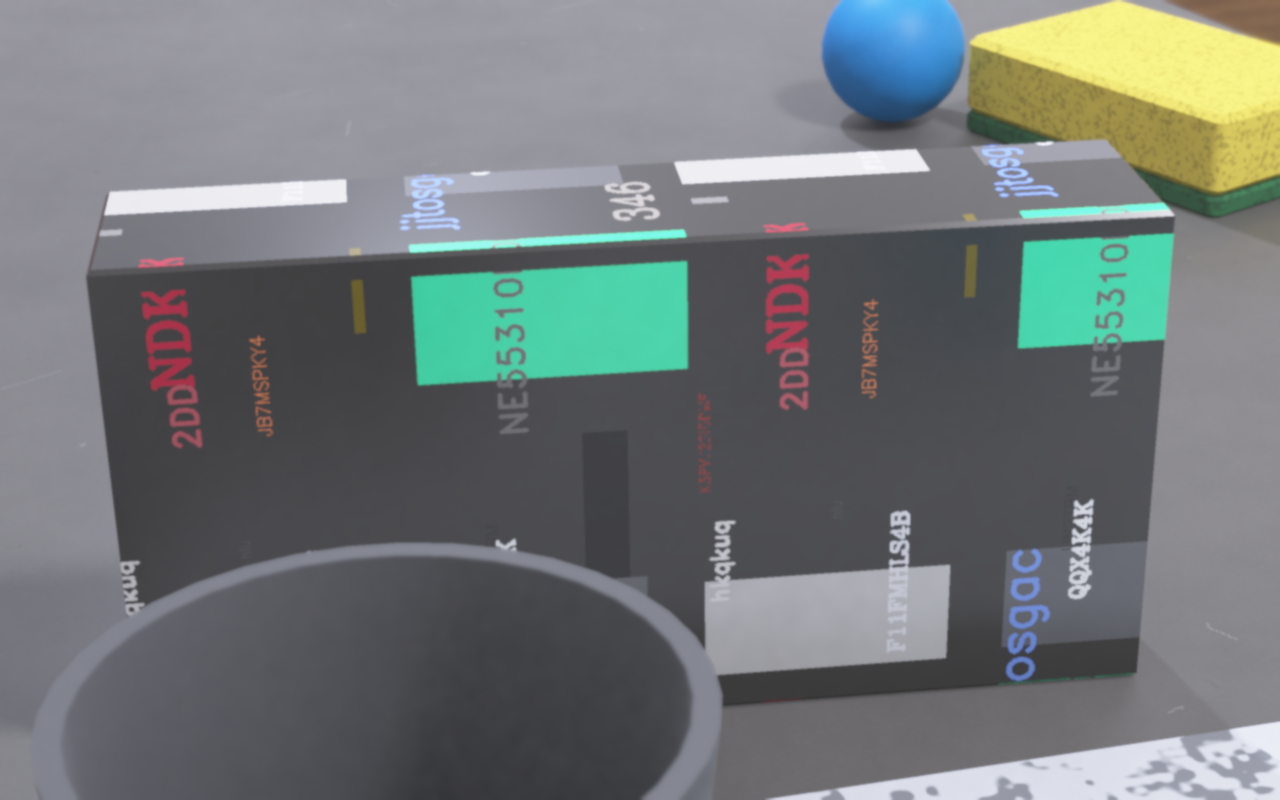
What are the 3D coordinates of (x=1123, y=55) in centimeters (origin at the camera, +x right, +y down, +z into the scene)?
(13.8, -9.8, 68.6)

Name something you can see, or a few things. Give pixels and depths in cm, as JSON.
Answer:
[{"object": "sponge", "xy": [1139, 99], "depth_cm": 65.7}]

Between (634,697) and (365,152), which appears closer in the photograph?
(634,697)

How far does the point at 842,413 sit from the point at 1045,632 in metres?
0.060

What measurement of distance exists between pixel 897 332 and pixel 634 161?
30.4cm

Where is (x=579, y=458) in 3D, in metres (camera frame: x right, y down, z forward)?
(-0.010, 0.010, 0.405)

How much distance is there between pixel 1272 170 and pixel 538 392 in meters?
0.323

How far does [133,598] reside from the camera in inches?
16.01

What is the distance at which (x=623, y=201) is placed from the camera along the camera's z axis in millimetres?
407

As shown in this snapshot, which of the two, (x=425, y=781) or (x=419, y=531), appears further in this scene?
(x=419, y=531)

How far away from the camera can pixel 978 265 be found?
0.399m

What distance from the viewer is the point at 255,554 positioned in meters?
0.406

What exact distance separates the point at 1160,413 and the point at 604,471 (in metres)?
0.179

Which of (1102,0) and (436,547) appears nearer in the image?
(436,547)

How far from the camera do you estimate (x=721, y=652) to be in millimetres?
424

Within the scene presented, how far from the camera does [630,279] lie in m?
0.393

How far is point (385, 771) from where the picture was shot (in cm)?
28.3

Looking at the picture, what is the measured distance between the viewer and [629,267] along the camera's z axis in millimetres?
392
